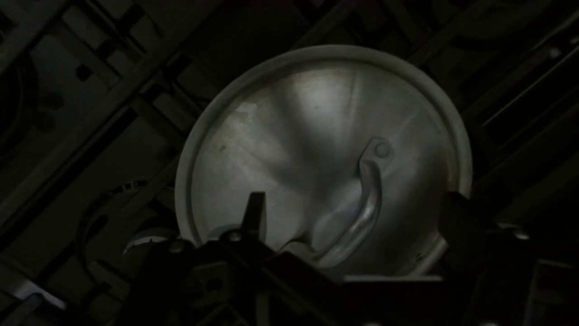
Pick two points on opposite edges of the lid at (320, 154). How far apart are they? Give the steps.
Physical size ≈ 17.7 cm
Edges: (193, 128), (469, 186)
Size in the image = √((469 - 193)² + (186 - 128)²) = 282 px
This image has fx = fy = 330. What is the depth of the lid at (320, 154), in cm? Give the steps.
Depth = focal length · physical size / size in the image = 330 · 17.7 / 282 = 20.7 cm
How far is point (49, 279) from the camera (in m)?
0.27
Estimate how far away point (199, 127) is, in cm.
19.2
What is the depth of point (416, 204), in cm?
22.5
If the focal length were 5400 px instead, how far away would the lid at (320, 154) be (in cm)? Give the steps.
Depth = focal length · physical size / size in the image = 5400 · 17.7 / 282 = 338.9 cm
